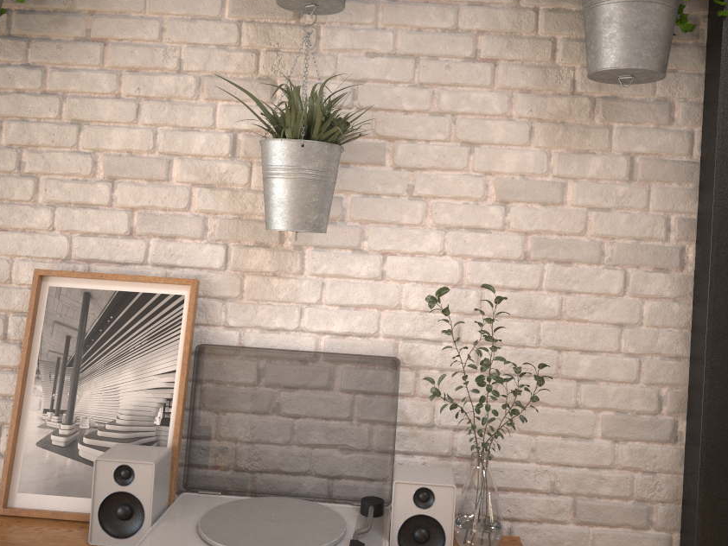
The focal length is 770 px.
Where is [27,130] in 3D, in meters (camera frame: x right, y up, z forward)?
(-0.87, 0.37, 1.97)

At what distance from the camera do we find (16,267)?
1986mm

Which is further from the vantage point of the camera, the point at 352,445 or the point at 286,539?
the point at 352,445

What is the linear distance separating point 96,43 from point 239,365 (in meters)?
0.90

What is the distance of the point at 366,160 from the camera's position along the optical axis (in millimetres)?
1917

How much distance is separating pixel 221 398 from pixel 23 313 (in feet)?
1.83

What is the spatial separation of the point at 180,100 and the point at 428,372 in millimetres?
935

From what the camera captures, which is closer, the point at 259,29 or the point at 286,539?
the point at 286,539

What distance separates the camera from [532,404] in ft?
6.31

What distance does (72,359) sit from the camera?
1.92 metres

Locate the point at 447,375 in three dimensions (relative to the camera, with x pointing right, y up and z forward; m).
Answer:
(0.21, -0.25, 1.93)

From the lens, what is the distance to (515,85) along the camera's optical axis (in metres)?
1.89

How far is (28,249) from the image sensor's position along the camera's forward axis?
198cm

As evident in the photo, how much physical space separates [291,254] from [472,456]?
68 cm

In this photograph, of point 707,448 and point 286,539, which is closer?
point 286,539

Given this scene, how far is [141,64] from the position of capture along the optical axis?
194cm

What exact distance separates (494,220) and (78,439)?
1143mm

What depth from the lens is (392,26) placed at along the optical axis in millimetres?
1899

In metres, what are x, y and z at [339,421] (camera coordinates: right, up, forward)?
(-0.06, -0.37, 1.93)

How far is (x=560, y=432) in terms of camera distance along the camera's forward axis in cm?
192

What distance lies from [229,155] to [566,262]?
891mm
